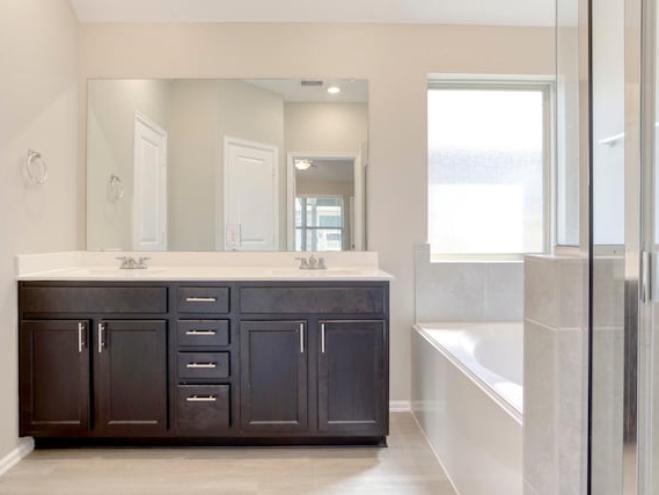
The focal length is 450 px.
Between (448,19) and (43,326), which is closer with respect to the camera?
(43,326)

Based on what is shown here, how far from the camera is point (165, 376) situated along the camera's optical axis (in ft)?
7.28

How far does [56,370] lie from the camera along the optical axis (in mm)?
2207

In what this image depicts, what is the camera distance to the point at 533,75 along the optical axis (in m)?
2.87

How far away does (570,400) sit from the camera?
1045 millimetres

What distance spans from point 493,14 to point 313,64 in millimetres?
1147

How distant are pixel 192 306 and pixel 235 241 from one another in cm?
65

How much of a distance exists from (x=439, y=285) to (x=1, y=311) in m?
2.37

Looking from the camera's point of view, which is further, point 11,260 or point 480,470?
point 11,260

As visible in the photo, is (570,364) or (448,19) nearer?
(570,364)

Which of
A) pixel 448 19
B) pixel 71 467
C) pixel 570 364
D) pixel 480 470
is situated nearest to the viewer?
pixel 570 364

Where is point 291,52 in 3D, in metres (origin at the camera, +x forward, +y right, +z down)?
(2.79, -0.24, -1.21)

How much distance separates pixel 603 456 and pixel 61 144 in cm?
289

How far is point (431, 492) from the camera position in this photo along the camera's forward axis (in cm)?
191

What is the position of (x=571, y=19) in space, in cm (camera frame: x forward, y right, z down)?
(110, 58, -55)

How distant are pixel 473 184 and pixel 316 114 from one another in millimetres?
1150

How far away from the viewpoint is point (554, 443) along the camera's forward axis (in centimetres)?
106

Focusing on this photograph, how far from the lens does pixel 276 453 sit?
2248 mm

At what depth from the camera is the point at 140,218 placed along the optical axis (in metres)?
2.80

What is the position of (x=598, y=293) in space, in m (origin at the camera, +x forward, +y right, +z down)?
(1.00, 0.59, 0.10)

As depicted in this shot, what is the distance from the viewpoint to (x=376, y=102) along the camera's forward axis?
281 cm

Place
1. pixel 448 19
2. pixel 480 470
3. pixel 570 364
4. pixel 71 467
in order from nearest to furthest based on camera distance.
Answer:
pixel 570 364
pixel 480 470
pixel 71 467
pixel 448 19

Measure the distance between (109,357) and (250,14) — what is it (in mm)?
2139
